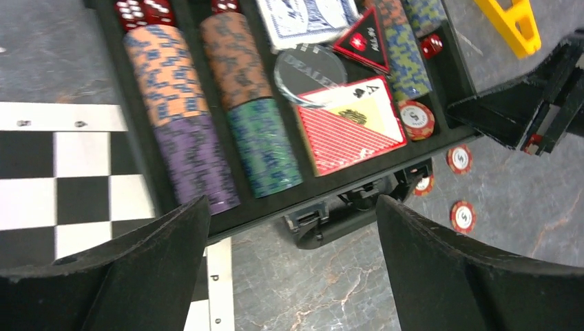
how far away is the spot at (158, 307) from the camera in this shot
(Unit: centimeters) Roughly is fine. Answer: approximately 9 centimeters
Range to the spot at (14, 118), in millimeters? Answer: approximately 226 millimeters
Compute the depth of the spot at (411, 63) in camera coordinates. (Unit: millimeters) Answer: approximately 271 millimeters
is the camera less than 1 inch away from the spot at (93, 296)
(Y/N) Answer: N
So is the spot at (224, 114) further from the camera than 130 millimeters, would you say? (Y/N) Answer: Y
